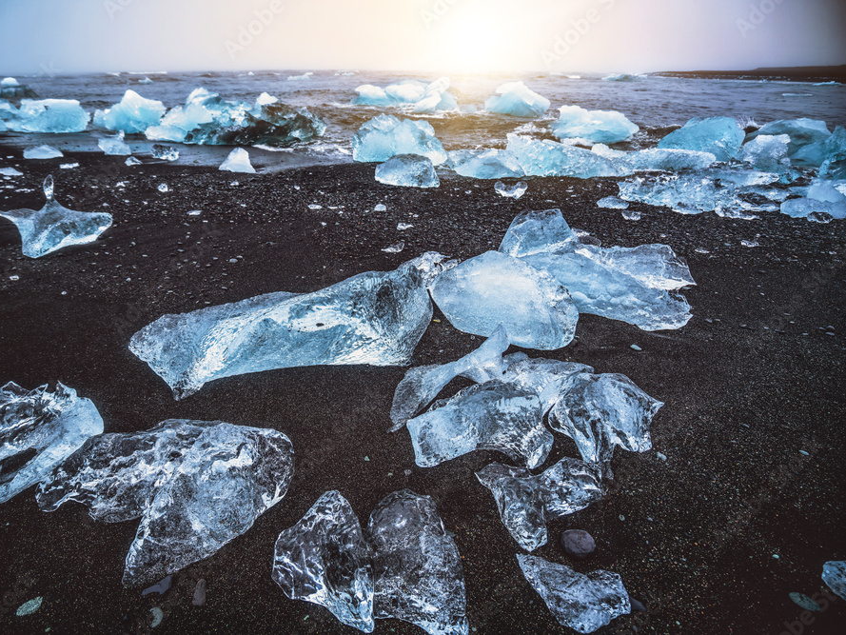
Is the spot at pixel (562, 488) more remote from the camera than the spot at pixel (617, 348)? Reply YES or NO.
NO
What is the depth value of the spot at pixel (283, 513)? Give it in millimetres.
~813 mm
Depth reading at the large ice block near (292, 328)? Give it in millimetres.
~1049 mm
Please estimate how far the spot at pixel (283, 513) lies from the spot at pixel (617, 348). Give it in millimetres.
~852 mm
